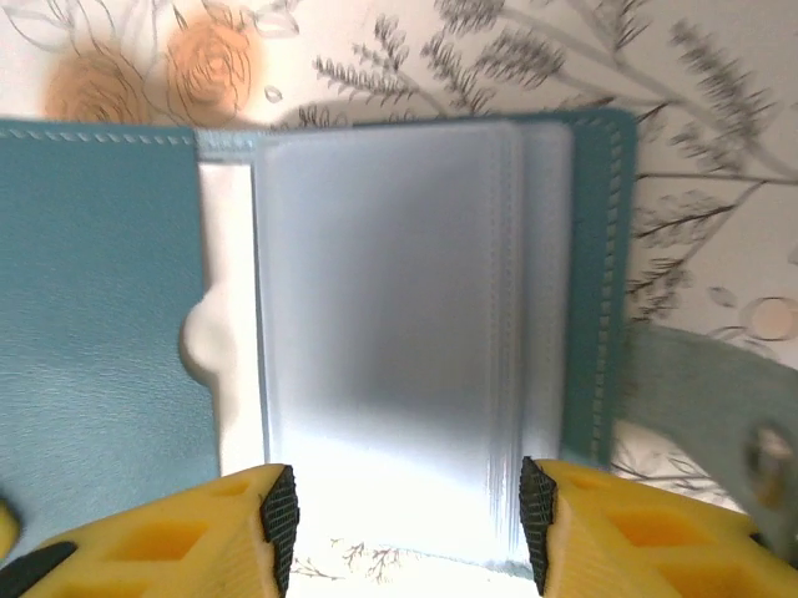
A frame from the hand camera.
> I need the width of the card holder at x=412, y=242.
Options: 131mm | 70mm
70mm
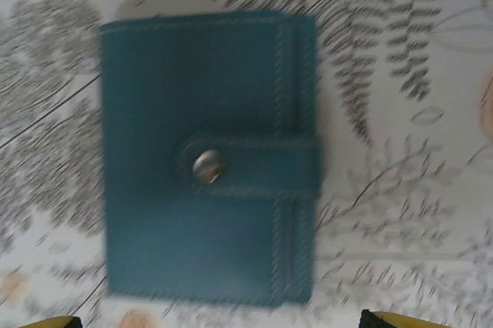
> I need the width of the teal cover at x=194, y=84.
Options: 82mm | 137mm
82mm
